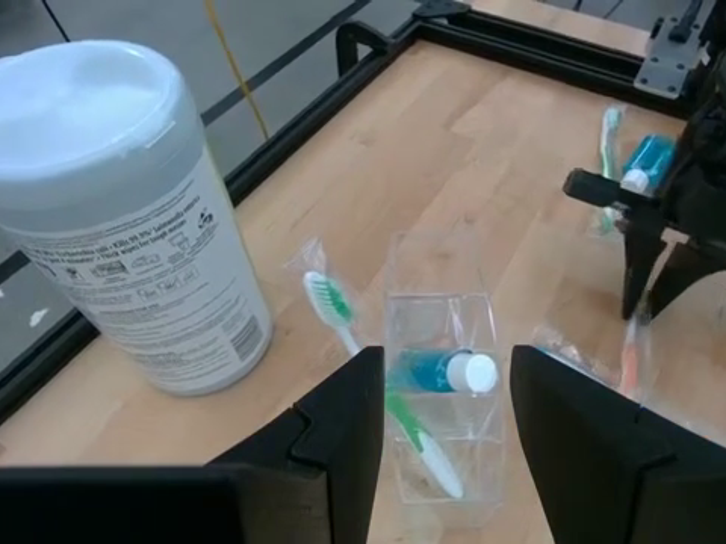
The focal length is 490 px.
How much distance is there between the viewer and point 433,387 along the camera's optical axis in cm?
31.4

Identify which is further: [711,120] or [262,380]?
[262,380]

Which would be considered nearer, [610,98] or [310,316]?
[310,316]

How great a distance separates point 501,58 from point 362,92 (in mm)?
188

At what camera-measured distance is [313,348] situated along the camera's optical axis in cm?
39.0

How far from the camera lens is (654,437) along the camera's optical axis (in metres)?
0.062

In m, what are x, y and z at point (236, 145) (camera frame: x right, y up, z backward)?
(-0.471, 0.475, -1.885)

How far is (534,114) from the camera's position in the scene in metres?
0.551

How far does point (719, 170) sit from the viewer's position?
0.287 m

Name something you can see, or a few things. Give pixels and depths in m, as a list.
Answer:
- green toothbrush [419,438]: 0.333 m
- teal white-capped tube [445,372]: 0.305 m

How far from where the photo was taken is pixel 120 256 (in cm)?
24.1

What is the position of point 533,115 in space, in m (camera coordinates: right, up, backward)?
(0.196, 0.181, -0.552)

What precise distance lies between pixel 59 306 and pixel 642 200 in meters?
1.601

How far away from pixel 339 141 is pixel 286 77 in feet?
5.652

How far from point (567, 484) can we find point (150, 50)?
26.6 cm

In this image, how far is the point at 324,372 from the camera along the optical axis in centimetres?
37.7

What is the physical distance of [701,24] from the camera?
0.576 metres

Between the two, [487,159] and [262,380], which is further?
[487,159]
